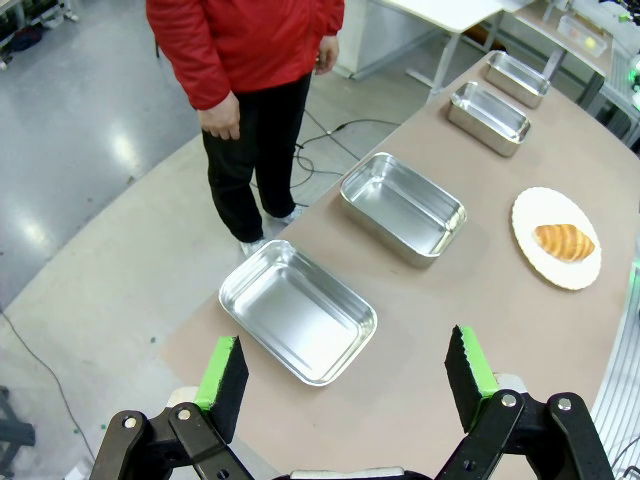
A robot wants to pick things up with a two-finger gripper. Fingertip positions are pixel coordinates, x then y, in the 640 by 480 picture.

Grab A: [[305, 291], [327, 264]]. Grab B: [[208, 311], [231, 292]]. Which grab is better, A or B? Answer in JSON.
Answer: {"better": "A", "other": "finger_hits_object"}

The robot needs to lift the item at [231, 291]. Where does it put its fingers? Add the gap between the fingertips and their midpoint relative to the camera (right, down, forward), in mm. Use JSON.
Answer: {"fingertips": [[242, 349], [264, 327]], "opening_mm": 41, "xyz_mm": [-87, 120, 458]}

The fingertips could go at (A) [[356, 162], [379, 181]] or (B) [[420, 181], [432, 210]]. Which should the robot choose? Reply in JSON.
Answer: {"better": "A", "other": "off_balance"}

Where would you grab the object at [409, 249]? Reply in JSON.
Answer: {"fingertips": [[333, 183], [362, 199]]}

